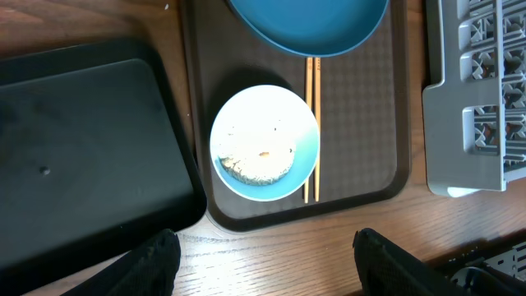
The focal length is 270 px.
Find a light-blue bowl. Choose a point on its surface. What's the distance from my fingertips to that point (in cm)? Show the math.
Where the fingertips would meet: pixel (262, 243), depth ≈ 9.5 cm
Light-blue bowl: pixel (264, 103), depth ≈ 29.3 cm
Ahead = object depth - fingertip depth = 29.3 - 9.5 = 19.8 cm
Right of the fingertips ≈ 0.0 cm
Down from the fingertips ≈ -8.4 cm
Distance = sqrt(ahead^2 + right^2 + down^2) = sqrt(19.8^2 + 0.0^2 + (-8.4)^2) = 21.5 cm
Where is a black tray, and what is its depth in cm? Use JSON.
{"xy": [101, 186], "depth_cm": 27.3}
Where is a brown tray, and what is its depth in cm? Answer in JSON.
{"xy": [234, 62], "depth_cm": 30.9}
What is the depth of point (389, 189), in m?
0.391
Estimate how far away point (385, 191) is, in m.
0.390
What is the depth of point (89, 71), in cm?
26.2
